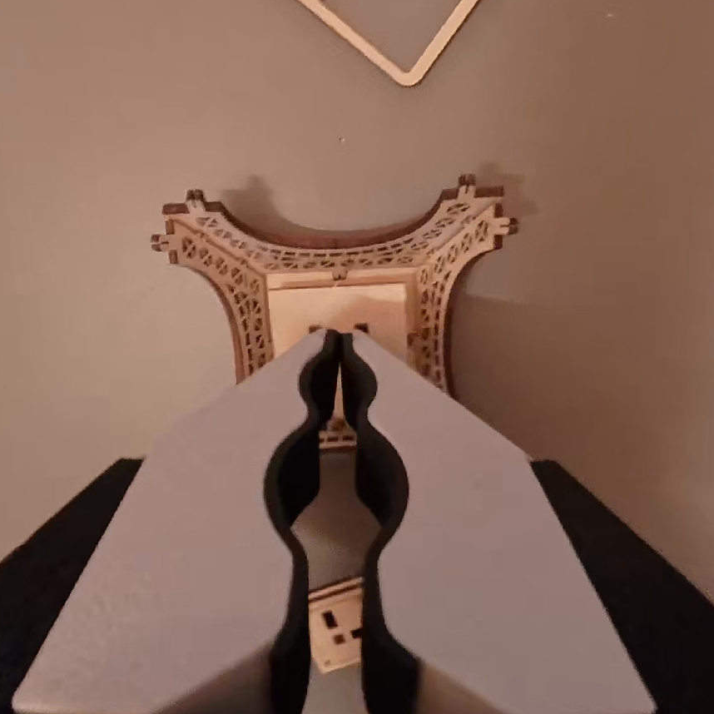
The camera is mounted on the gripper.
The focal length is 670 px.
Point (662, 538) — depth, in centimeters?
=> 18.0 centimeters.
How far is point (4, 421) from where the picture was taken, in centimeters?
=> 17.7 centimeters.
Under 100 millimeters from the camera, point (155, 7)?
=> No.
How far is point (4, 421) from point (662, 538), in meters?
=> 0.181 meters.
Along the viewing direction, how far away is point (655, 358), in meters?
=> 0.171 meters.
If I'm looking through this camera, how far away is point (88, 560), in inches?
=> 3.1 inches.
